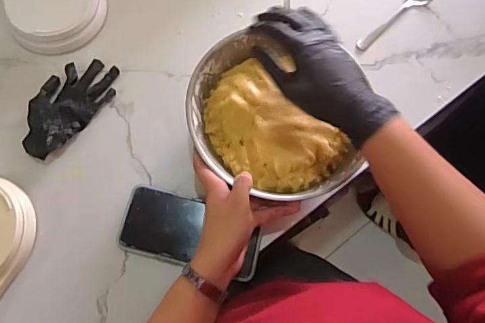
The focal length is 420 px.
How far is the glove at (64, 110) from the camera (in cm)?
57.9
